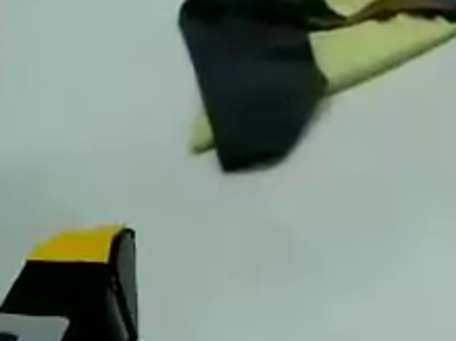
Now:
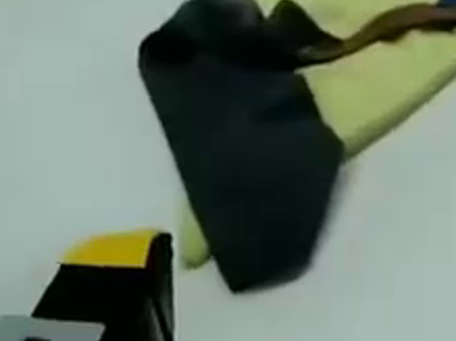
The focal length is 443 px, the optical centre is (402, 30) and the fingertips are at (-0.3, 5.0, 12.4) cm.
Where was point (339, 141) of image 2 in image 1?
[325, 80]
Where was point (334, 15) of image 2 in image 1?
out of view
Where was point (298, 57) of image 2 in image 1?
[307, 23]
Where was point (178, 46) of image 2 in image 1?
[212, 10]
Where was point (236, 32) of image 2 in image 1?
out of view
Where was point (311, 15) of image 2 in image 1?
out of view
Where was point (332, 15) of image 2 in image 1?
out of view
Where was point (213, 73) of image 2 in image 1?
[238, 27]
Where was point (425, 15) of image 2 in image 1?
[412, 3]
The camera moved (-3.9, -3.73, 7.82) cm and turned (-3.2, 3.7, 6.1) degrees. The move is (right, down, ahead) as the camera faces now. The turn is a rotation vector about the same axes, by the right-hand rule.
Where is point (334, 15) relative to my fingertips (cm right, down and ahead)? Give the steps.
Same point in image 1: out of view, so can't triangulate
Depth by eye ≈ 35.6 cm
Right of the camera = (x - centre x) · depth / focal length = (334 - 402) · 35.6 / 443 = -5.5 cm
Down from the camera = (y - centre y) · depth / focal length = (15 - 30) · 35.6 / 443 = -1.2 cm
Offset = (right, down, depth) - fingertips = (-5.5, -1.2, 35.6) - (-0.3, 5.0, 12.4) = (-5.2, -6.2, 23.2) cm
Between the fingers? no
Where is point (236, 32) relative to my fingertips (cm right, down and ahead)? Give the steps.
Same point in image 1: out of view, so can't triangulate
Depth by eye ≈ 30.1 cm
Right of the camera ≈ -11.9 cm
Down from the camera ≈ 0.1 cm
Offset = (right, down, depth) - fingertips = (-11.9, 0.1, 30.1) - (-0.3, 5.0, 12.4) = (-11.6, -4.9, 17.7) cm
Between the fingers? no
